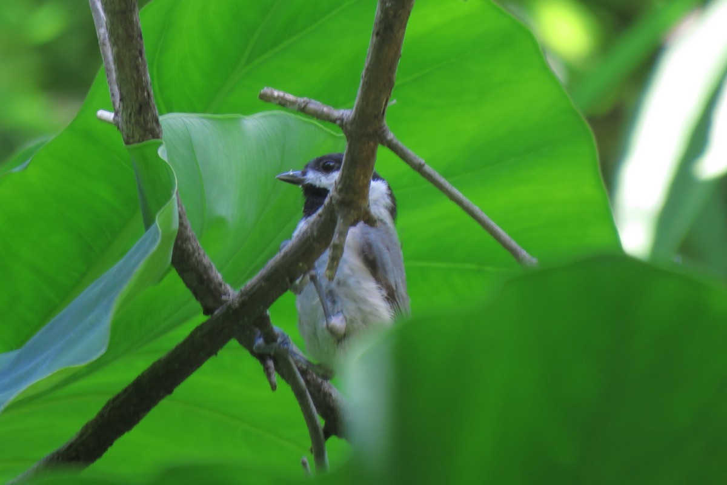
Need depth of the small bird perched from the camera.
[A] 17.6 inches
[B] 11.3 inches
A
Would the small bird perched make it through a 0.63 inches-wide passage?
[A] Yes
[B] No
B
